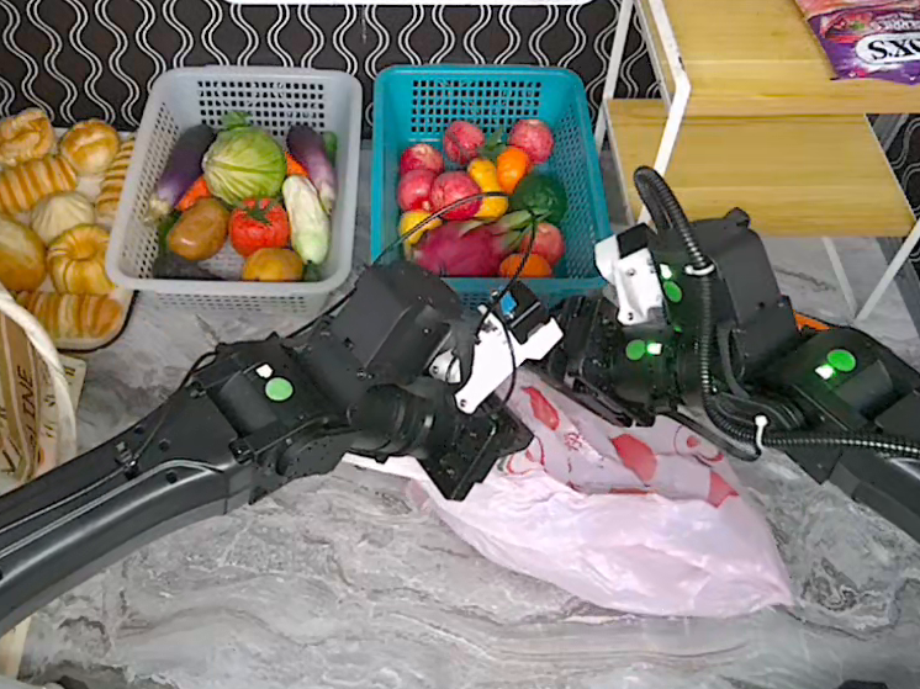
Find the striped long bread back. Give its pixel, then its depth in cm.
(10, 190), 113.1 cm
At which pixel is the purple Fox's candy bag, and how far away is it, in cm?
(878, 25), 82.0 cm
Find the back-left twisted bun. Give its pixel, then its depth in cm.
(20, 136), 118.5 cm
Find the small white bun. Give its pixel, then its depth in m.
(53, 213), 1.097 m
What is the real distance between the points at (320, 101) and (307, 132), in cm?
4.3
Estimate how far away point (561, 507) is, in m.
0.684
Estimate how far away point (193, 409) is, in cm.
51.2
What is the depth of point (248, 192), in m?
1.097
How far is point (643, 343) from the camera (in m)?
0.647
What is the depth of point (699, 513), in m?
0.721
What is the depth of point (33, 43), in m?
1.142
